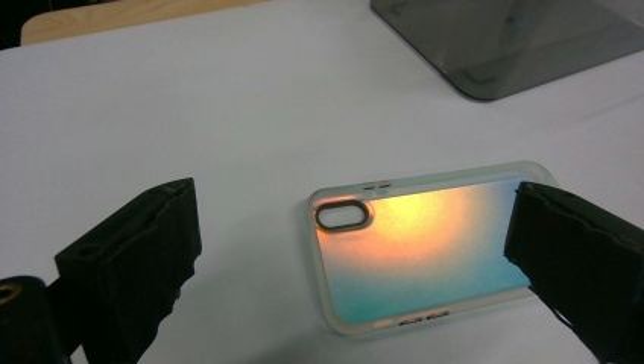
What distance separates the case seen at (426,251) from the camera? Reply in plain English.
That's 17.1 cm.
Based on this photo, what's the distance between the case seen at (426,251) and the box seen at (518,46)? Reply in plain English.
Somewhere around 15.1 cm.
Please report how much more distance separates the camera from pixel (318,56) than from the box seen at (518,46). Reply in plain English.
5.1 cm more distance.
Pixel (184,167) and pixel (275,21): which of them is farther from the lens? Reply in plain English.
Pixel (275,21) is the more distant one.
